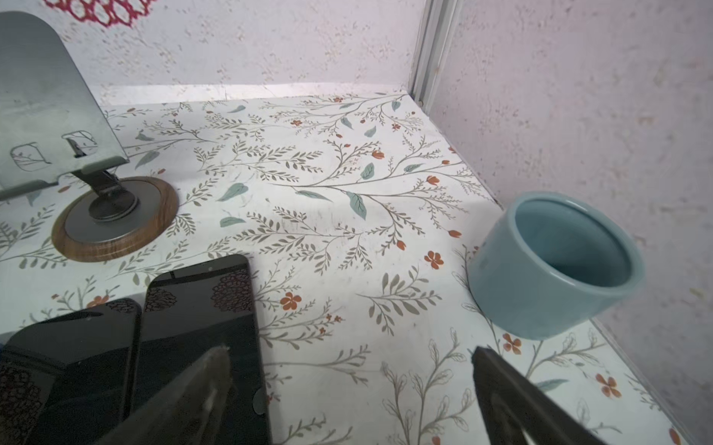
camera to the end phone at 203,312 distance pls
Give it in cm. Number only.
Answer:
18.1
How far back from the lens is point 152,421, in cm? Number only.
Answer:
6.1
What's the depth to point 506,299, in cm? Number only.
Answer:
17.5
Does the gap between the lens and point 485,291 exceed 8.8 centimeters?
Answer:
yes
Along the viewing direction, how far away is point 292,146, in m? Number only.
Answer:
0.321
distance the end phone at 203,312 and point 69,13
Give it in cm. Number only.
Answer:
41.6
